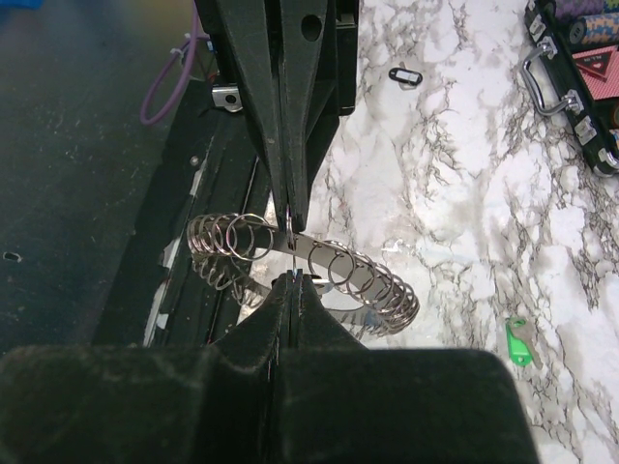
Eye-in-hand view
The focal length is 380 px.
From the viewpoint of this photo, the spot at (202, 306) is forty-three centimetres away.
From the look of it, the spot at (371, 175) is forty-eight centimetres from the camera.
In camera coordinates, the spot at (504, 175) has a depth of forty-seven centimetres.
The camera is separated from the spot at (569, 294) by forty-one centimetres.
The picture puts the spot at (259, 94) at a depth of fifteen centimetres.
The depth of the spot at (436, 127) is fifty-one centimetres.
